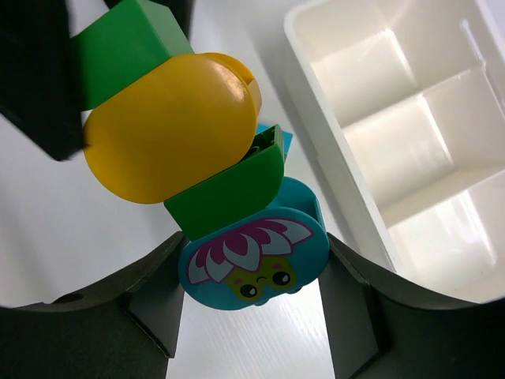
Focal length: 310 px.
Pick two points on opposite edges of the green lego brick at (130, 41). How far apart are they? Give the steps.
Actual size ≈ 3.5 cm
Opposite edges: (80, 70), (174, 17)
Size in pixels = √((174 - 80)² + (70 - 17)²) = 108 px
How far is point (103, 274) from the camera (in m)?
0.297
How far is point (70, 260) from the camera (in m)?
0.296
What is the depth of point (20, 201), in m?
0.293
